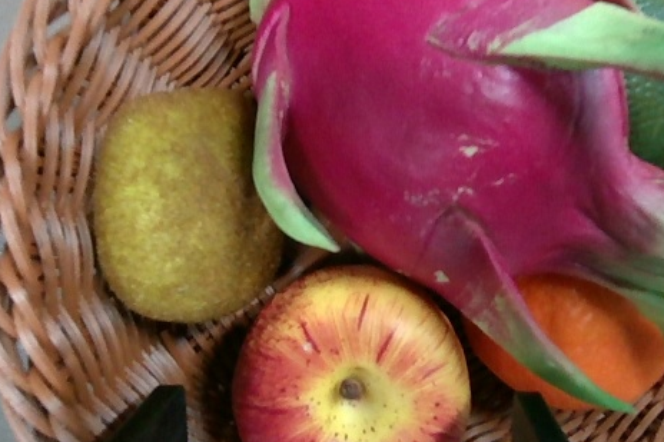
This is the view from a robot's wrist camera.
**Question:** Which direction, right or left, would you tug the brown kiwi at (181, 205) to get it nearer the middle of the image?
**Answer:** right

**Question:** Starting above the apple at (352, 391), does the gripper need to move right in the image to reach the brown kiwi at (181, 205)?
**Answer:** no

